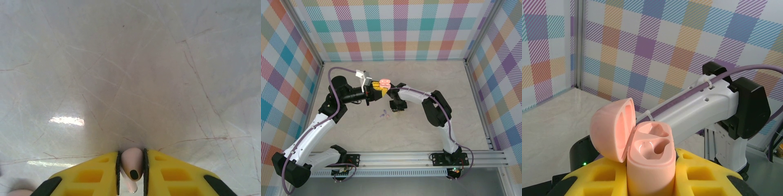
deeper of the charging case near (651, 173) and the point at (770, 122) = the point at (770, 122)
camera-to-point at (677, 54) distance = 709 mm
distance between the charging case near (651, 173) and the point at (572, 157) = 182 mm
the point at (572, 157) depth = 202 mm
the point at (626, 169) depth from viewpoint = 64 mm
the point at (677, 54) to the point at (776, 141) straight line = 582 mm
